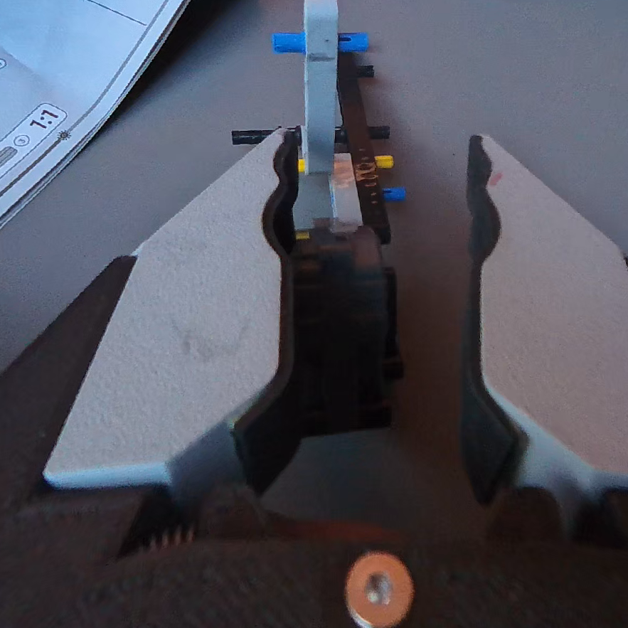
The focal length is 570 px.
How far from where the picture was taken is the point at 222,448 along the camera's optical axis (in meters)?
0.073

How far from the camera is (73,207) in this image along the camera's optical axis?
192 mm

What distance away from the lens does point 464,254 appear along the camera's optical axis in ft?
0.667

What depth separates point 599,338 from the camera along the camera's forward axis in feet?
0.252

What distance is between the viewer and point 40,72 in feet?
0.671

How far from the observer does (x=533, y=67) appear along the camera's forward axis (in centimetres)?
25.0

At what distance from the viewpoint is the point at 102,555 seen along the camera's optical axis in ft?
0.215

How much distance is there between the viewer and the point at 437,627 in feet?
0.176

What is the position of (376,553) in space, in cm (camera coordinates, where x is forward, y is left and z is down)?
(5.8, -0.7, 2.1)

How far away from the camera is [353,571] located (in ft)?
0.189
